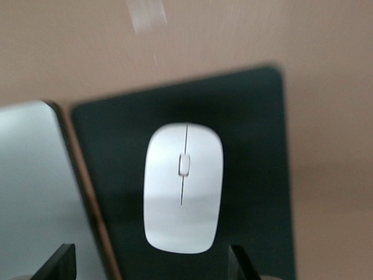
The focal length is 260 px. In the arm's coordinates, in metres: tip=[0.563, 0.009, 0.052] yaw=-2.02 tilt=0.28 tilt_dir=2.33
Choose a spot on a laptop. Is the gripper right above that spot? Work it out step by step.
Laptop: at (13, 204)
Going straight down, the gripper lands at: (162, 210)
Gap right in the image ≈ -0.129 m
Gap up in the image ≈ 0.000 m
Image right, in the arm's axes = (cos(yaw), sin(yaw)) = (cos(-2.02), sin(-2.02)) = (-0.434, -0.901)
Image up, in the arm's axes = (-sin(yaw), cos(yaw)) = (0.901, -0.434)
Move = gap right × image right + gap up × image up = -0.129 × (-0.434, -0.901) + 0.000 × (0.901, -0.434) = (0.056, 0.116) m
Goal = tip + move = (0.563, 0.009) + (0.056, 0.116) = (0.619, 0.125) m
Distance to move = √(0.056² + 0.116²) = 0.129 m
Lined up (within 0.02 m)? 0.129 ≥ 0.02, so no
